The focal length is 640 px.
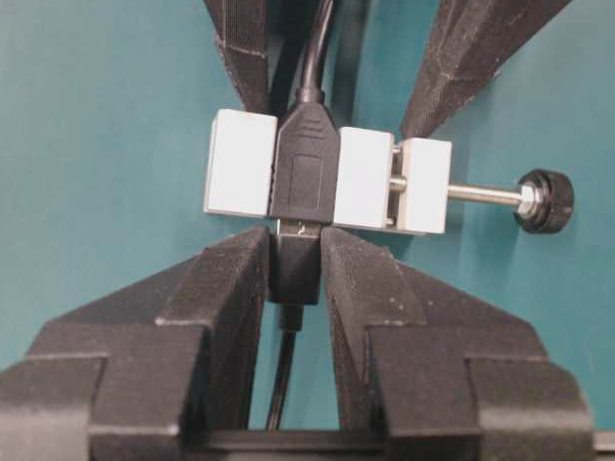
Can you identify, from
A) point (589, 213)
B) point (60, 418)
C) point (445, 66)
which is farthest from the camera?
point (589, 213)

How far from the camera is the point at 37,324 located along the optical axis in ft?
0.505

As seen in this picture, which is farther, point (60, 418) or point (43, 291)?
point (43, 291)

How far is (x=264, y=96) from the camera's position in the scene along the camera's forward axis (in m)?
0.160

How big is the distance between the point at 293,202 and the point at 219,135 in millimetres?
28

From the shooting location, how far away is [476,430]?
66 mm

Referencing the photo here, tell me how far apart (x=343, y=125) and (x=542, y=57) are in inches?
2.37

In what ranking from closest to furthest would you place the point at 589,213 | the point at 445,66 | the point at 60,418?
the point at 60,418, the point at 445,66, the point at 589,213

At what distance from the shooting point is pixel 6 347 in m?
0.153

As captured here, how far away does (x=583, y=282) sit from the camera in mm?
180

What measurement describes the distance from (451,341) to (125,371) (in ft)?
0.129

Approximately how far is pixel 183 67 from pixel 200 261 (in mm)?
66

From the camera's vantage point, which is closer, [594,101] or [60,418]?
[60,418]

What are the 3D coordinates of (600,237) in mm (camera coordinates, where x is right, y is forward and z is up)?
(82, 181, -2)

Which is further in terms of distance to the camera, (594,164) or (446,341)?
(594,164)

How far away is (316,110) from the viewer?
0.163 m

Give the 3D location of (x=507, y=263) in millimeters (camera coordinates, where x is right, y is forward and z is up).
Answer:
(55, 176, -9)

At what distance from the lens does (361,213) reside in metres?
0.153

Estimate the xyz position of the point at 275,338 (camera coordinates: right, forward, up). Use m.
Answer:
(-0.008, 0.165, -0.028)

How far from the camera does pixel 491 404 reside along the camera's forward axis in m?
0.069

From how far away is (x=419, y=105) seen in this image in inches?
5.82

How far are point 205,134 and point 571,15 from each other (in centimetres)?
10.7
